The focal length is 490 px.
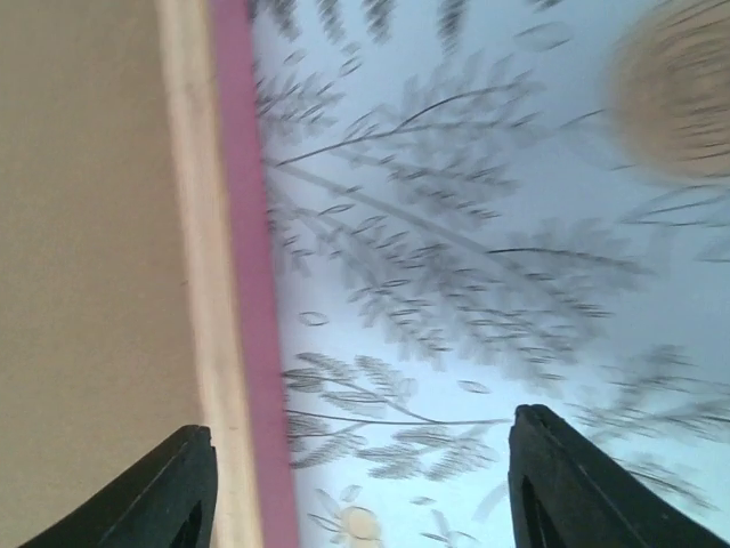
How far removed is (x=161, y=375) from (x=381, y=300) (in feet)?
0.257

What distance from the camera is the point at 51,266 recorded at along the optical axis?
0.534ft

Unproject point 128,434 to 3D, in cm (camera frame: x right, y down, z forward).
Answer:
(-8.1, 5.5, 16.1)

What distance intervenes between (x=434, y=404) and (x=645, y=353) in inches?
2.00

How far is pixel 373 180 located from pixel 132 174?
0.078 meters

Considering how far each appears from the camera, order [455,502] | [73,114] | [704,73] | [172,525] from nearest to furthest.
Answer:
[172,525]
[704,73]
[455,502]
[73,114]

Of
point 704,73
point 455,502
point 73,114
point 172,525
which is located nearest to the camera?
point 172,525

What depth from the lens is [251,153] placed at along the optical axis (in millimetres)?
137

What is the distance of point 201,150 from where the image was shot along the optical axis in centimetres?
13.3

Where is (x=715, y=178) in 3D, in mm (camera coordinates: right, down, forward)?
(73, -20, 107)

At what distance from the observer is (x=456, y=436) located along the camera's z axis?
0.130 meters

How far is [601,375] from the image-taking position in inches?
4.63

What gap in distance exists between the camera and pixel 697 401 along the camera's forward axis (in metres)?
0.112

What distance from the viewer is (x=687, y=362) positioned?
112 mm

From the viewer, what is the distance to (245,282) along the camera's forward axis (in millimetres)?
137

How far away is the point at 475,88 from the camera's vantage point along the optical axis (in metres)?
0.119

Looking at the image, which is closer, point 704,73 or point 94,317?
point 704,73

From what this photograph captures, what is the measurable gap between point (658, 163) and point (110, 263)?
15.6 cm

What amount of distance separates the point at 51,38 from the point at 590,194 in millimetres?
168

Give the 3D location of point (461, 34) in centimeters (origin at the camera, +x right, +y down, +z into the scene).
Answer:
(2.3, -5.7, 11.9)

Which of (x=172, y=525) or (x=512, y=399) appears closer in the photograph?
(x=172, y=525)

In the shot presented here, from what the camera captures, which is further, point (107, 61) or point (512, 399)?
point (107, 61)

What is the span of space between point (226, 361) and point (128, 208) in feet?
0.196
